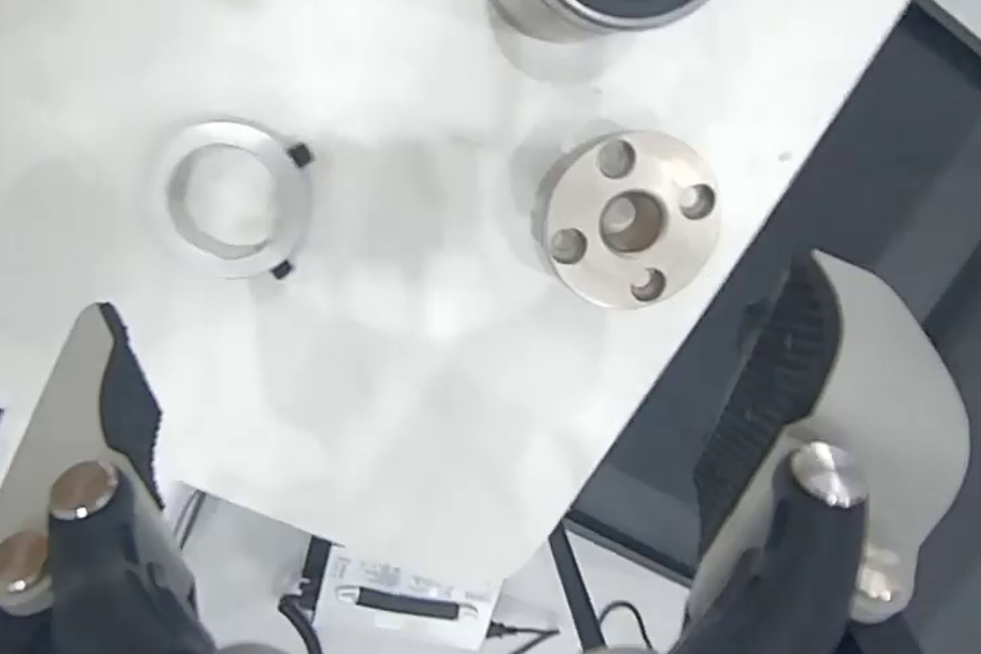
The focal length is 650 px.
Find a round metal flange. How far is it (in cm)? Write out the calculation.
Pixel: (627, 224)
Edge pixels: (544, 254), (715, 185)
Size in the image = sqrt((715 - 544)^2 + (254 - 185)^2) = 184 px
True size ≈ 5.8 cm
Distance = focal length * true size / size in the image = 650 * 5.8 / 184 = 20.5 cm
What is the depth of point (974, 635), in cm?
56.1
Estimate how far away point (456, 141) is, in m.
0.211
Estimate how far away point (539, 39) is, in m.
0.203
